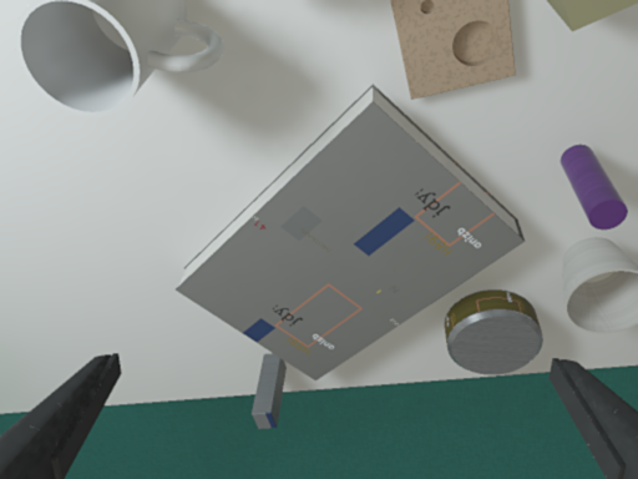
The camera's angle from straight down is 37 deg.
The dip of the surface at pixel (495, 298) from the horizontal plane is 90 deg.
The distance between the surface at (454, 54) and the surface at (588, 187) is 130 millimeters.
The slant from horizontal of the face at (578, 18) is 0 deg.
